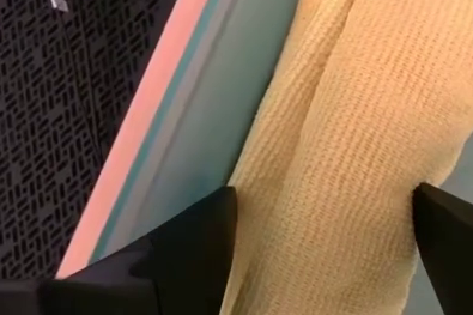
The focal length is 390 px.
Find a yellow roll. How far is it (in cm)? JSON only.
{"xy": [378, 155], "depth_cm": 9.7}
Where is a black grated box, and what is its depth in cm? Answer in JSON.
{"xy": [18, 105], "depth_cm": 39.0}
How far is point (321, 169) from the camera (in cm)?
9.8
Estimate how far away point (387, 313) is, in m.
0.105
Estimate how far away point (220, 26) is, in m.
0.095
